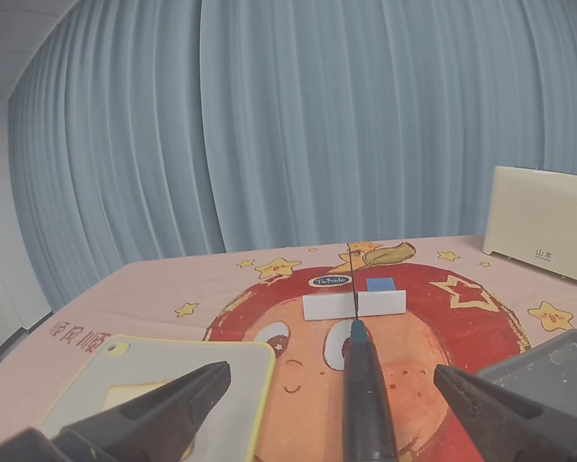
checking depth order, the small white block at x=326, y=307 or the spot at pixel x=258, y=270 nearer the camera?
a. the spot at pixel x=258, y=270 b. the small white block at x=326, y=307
b
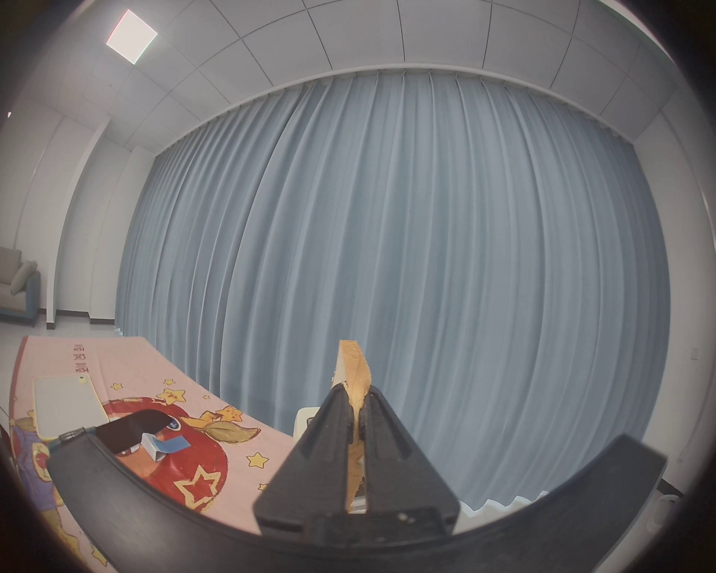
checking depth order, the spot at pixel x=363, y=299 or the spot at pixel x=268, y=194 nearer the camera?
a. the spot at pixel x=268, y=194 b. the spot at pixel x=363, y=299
b
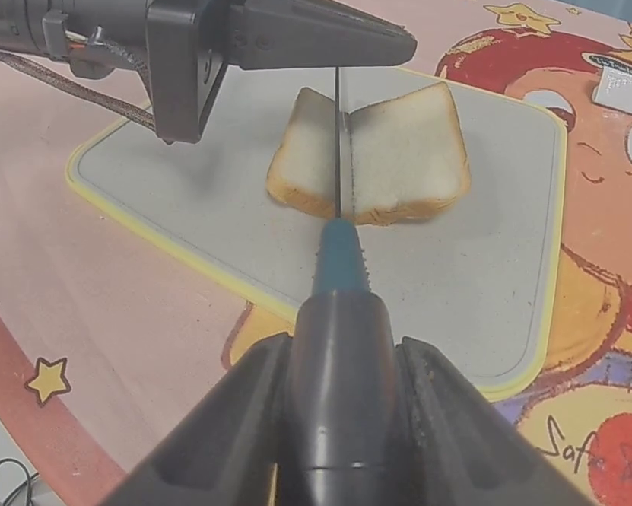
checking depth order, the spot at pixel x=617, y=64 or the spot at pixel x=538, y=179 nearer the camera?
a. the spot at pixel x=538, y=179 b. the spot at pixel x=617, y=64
a
